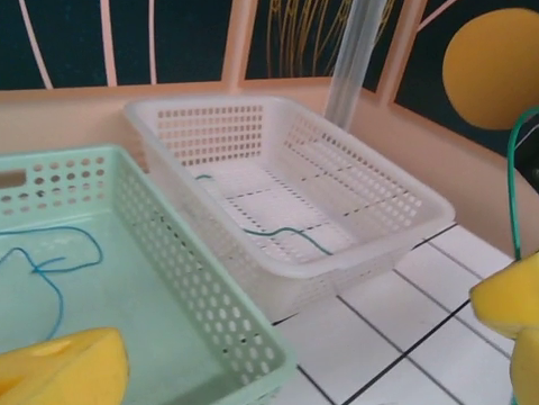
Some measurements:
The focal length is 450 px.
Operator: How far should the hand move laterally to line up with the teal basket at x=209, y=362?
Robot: left: 9.0 cm
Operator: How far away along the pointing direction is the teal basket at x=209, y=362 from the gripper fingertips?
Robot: 20.0 cm
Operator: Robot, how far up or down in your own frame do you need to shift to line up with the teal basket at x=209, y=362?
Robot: down: 22.5 cm
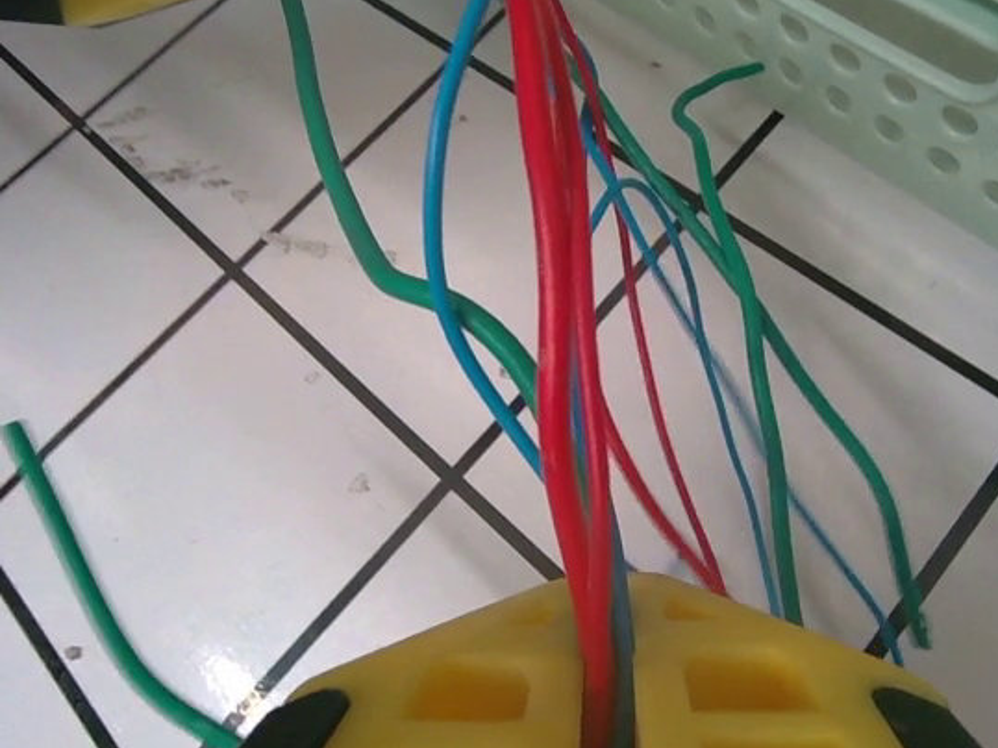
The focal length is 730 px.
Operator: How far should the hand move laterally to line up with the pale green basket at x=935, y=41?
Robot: right: 6.4 cm
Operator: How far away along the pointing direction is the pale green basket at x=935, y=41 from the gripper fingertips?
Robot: 8.5 cm
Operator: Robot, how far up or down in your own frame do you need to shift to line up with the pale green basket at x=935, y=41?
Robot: up: 6.2 cm
